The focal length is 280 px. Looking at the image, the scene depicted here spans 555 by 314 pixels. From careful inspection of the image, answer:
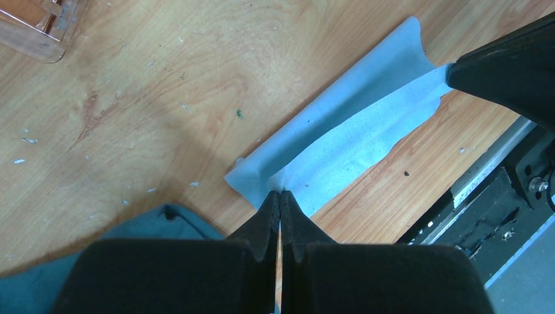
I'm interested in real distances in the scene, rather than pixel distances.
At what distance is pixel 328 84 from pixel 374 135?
0.135ft

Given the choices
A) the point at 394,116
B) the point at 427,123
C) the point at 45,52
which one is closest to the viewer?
the point at 45,52

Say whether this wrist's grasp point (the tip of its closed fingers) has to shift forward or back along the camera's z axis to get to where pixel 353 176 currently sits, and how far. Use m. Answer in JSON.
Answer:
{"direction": "forward", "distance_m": 0.030}

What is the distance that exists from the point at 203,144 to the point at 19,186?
0.269ft

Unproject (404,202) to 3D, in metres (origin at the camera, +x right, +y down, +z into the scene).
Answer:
(0.089, 0.031, 0.204)

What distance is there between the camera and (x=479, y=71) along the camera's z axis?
128 millimetres

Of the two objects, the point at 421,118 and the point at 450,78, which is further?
the point at 421,118

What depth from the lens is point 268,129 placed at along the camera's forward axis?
153mm

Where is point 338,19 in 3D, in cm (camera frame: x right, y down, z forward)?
(2.9, -7.3, 14.5)

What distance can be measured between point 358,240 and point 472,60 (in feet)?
0.431

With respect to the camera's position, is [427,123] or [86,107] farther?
[427,123]

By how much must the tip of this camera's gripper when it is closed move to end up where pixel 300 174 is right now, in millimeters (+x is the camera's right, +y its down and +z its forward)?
(11, -10, 8)

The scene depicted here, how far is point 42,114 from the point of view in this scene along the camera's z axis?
0.119 meters

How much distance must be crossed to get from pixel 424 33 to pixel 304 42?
7.6cm

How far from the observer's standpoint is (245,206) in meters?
0.164

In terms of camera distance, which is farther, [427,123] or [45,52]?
[427,123]

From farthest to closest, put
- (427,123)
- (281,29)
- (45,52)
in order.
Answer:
(427,123), (281,29), (45,52)

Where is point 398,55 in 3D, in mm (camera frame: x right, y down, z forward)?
(67, -60, 161)

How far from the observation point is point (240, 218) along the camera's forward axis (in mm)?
165

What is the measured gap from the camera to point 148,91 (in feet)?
0.422

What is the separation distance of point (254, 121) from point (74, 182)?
0.090 meters

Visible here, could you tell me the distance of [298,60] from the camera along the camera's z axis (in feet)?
0.479

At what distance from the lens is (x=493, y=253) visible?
25.8cm

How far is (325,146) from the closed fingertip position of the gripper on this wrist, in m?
0.037

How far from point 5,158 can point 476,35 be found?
26.0 cm

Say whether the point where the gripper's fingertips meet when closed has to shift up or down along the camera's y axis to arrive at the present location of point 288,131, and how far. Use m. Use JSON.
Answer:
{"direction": "up", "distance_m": 0.034}

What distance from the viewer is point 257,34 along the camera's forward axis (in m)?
0.136
